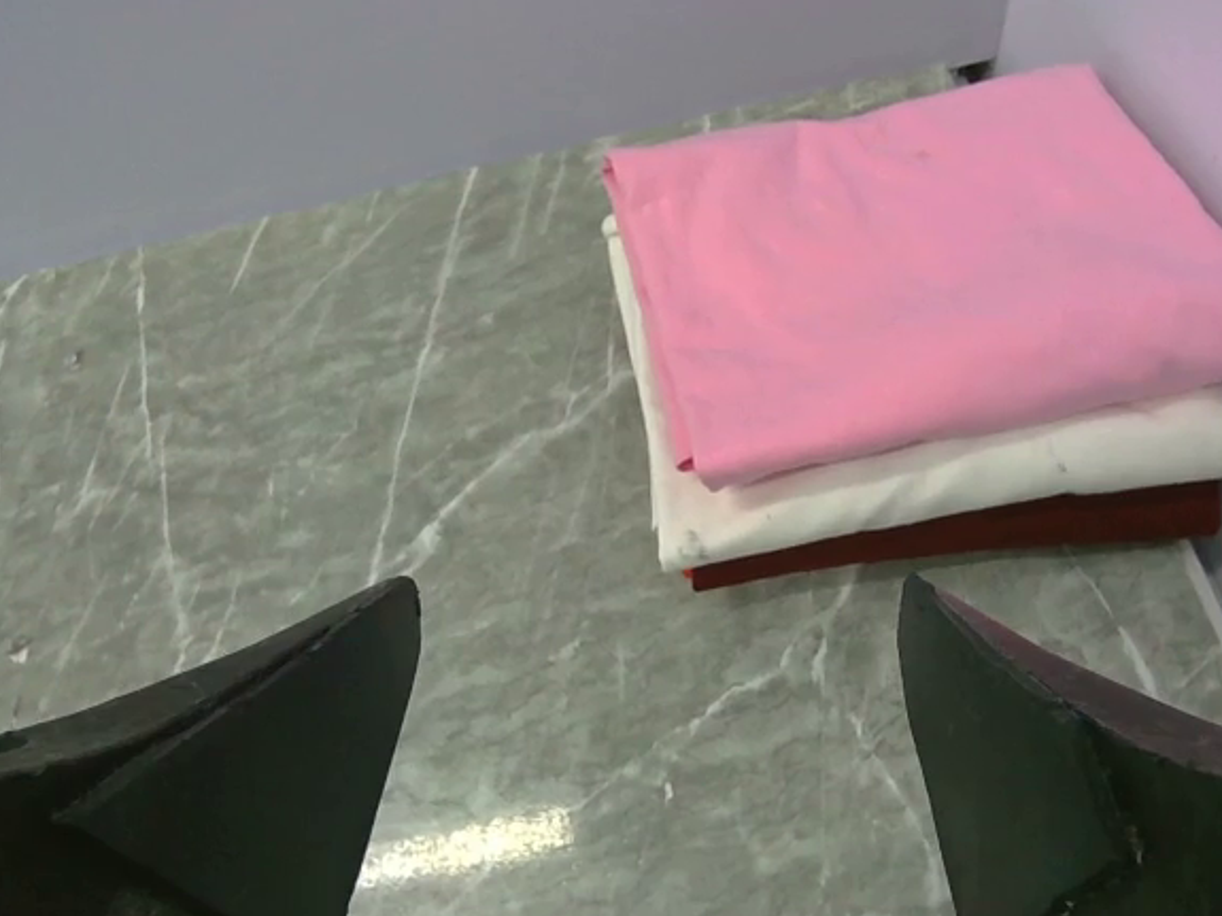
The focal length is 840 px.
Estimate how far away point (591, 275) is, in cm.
51.5
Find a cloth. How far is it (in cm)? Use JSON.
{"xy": [980, 258], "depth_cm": 36.9}
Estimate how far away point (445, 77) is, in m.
0.51
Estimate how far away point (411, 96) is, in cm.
52.0
